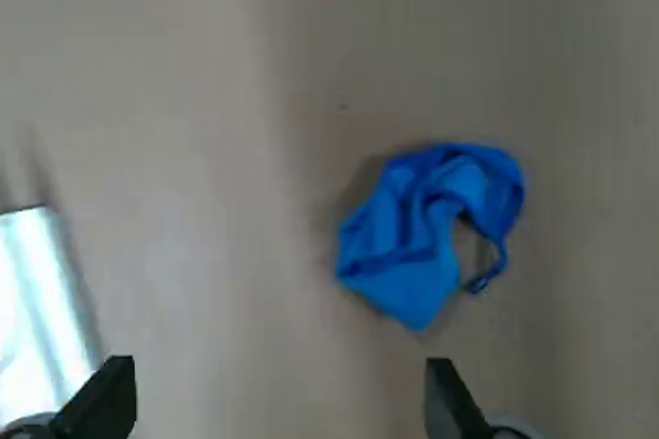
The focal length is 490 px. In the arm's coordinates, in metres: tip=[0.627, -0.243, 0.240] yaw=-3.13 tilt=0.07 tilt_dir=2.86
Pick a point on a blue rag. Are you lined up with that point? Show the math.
Blue rag: at (399, 262)
Spot straight below the gripper: (285, 224)
Offset right in the image ≈ 0.085 m
Offset up in the image ≈ -0.024 m
Image right, in the arm's axes = (cos(yaw), sin(yaw)) = (cos(-3.13), sin(-3.13)) = (-1.000, -0.012)
Image up, in the arm's axes = (-sin(yaw), cos(yaw)) = (0.012, -1.000)
Move = offset right * image right + offset up * image up = 0.085 * (-1.000, -0.012) + (-0.024) * (0.012, -1.000) = (-0.085, 0.023) m
New position = tip + move = (0.627, -0.243) + (-0.085, 0.023) = (0.542, -0.220) m
Length of the move = sqrt((-0.085)^2 + 0.023^2) = 0.088 m
Lined up (within 0.02 m)? 0.088 >= 0.02, so no
